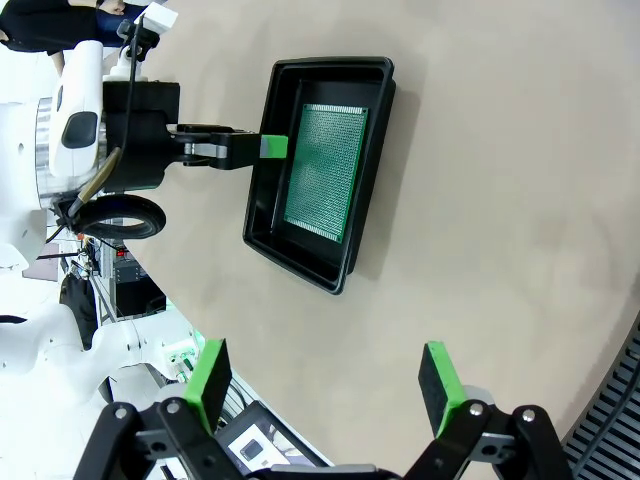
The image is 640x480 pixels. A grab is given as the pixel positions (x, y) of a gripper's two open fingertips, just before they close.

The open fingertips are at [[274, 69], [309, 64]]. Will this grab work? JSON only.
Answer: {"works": false, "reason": "finger_hits_object"}

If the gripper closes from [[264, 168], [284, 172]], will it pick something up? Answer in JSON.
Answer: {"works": true}

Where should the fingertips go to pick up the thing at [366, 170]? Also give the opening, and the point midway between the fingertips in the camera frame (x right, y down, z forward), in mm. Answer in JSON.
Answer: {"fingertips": [[257, 155], [300, 163]], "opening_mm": 70, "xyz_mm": [-42, -90, 350]}

